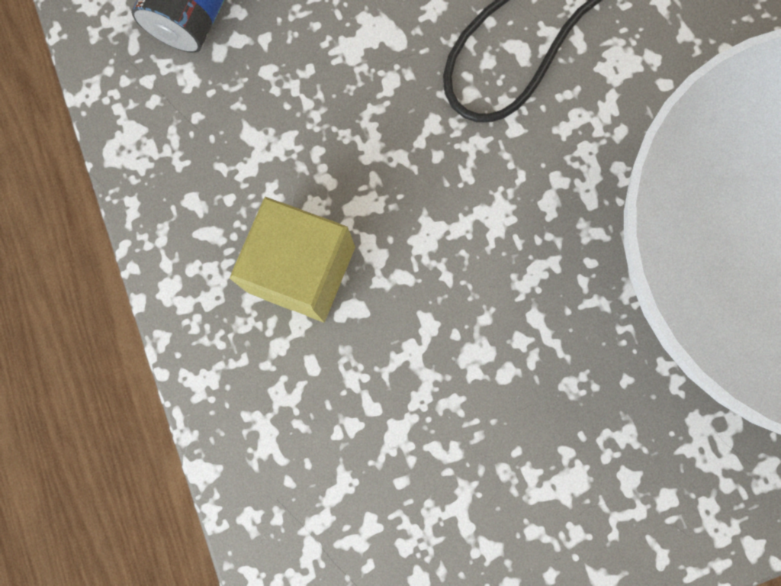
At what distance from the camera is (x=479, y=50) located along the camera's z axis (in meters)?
0.34

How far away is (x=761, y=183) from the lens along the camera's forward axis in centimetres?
31.8

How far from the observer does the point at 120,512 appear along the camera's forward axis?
114.7 centimetres

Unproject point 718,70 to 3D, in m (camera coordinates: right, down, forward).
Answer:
(0.124, -0.084, 0.276)

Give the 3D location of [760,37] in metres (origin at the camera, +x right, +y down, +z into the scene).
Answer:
(0.137, -0.095, 0.271)

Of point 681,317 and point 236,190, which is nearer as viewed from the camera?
point 681,317

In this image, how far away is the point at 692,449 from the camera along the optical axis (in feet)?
0.99

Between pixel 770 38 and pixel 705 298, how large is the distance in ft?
0.34

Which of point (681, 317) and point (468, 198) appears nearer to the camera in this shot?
point (681, 317)

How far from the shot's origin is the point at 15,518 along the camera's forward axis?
115.2 cm

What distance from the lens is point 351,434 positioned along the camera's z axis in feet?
1.02

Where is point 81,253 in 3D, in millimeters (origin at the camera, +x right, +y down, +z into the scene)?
(-519, -66, 1229)

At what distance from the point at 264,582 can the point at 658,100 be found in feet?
0.89

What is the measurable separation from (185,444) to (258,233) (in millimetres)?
97

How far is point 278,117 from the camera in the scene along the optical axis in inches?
13.35

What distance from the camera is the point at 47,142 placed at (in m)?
1.27

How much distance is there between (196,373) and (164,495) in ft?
3.01

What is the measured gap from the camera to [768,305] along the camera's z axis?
30.9 cm

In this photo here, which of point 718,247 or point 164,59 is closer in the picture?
point 718,247

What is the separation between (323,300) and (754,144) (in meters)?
0.20
